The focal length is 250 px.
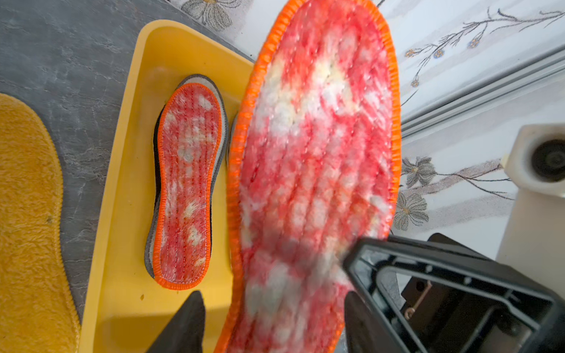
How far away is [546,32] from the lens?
0.495 m

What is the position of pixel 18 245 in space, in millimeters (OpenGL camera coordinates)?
(-210, -51, -193)

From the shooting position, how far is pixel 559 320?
0.087 meters

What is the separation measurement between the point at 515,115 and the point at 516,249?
24.66 inches

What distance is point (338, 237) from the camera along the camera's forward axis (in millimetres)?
103

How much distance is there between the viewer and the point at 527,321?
0.090 meters

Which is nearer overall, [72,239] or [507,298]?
[507,298]

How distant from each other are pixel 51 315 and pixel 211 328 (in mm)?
144

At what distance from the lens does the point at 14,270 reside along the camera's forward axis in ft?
0.621

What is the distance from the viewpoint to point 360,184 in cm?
10.5

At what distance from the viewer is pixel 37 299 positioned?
0.634 ft

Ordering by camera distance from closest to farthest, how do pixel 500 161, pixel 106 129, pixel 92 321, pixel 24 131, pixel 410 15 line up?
pixel 92 321 < pixel 24 131 < pixel 106 129 < pixel 410 15 < pixel 500 161

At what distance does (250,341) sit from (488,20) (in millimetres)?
648

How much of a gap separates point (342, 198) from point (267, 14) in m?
0.433

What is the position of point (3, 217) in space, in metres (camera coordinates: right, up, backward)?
(-0.222, -0.030, -0.192)

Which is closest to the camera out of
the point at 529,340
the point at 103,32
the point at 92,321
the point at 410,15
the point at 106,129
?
the point at 529,340

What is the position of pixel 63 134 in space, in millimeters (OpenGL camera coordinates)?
(-216, 38, -236)

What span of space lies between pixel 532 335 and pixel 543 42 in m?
0.704

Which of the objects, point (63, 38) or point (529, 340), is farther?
point (63, 38)

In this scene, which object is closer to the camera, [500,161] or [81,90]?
[81,90]

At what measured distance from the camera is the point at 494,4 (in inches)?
17.39

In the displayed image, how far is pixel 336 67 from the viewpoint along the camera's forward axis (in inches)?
3.83

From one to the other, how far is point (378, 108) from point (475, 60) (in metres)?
0.635
